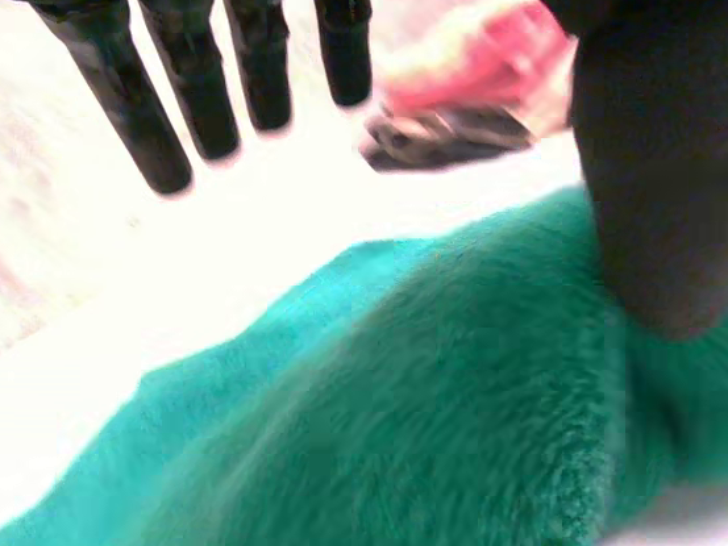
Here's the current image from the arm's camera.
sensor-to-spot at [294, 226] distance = 64.0 cm
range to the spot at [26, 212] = 60.8 cm
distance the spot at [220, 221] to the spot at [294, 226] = 20.7 cm
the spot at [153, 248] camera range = 72.0 cm
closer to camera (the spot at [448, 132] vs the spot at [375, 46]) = the spot at [448, 132]
